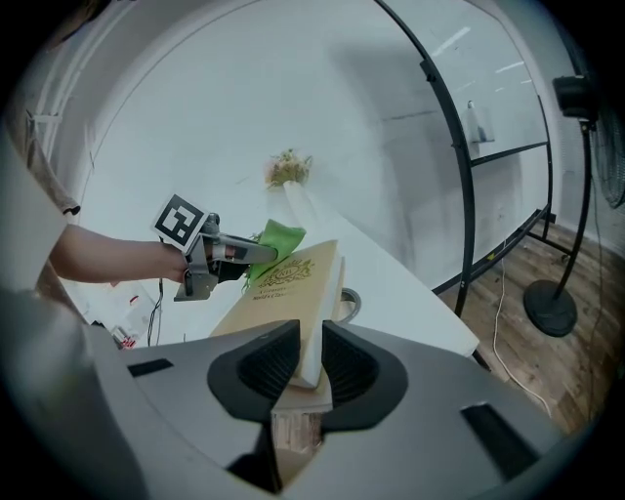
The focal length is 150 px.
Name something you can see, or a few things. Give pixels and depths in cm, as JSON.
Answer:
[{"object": "table", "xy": [391, 283], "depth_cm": 18.1}, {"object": "book", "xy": [278, 289], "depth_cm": 18.1}]

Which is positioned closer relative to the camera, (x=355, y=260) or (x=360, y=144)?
(x=355, y=260)

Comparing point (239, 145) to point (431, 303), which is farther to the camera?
point (239, 145)

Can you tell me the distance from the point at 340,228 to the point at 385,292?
1.064ft

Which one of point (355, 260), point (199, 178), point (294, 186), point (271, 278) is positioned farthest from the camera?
point (199, 178)

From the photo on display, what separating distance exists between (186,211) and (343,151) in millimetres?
594

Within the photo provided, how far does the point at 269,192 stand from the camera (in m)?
0.592

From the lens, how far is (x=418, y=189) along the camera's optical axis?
58.9 cm

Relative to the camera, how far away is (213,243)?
18.9 cm

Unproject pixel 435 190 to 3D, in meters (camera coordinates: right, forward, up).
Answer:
(0.617, 0.588, 0.291)

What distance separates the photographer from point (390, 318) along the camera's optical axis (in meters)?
0.139

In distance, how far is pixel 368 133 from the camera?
19.85 inches

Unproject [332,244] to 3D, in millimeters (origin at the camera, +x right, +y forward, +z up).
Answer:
(33, 238, 7)

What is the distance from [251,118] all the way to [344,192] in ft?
1.683

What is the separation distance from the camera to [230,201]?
1.964ft

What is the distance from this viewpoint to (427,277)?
77.2 centimetres

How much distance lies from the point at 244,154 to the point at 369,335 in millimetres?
713

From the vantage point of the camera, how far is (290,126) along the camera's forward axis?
49.4 cm
